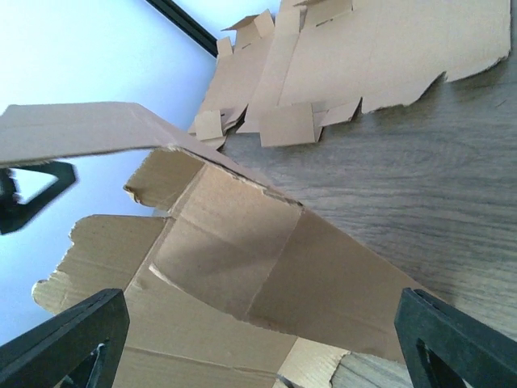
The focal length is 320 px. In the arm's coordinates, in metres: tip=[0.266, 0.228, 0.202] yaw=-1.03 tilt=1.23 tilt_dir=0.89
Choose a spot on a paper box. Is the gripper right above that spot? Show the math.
Paper box: at (239, 255)
Going straight down, the gripper lands at: (471, 375)
Error right in the image: about -0.014 m
Error up in the image: about 0.022 m
Image right, in the arm's axes = (cos(yaw), sin(yaw)) = (cos(-1.03), sin(-1.03)) = (0.515, -0.857)
Image up, in the arm's axes = (-sin(yaw), cos(yaw)) = (0.857, 0.515)
Move = error right * image right + error up * image up = -0.014 * (0.515, -0.857) + 0.022 * (0.857, 0.515) = (0.012, 0.023) m
New position = tip + move = (0.266, 0.228) + (0.012, 0.023) = (0.278, 0.251) m
Distance to move = sqrt(0.012^2 + 0.023^2) = 0.026 m
Lined up (within 0.02 m)? 0.026 >= 0.02, so no
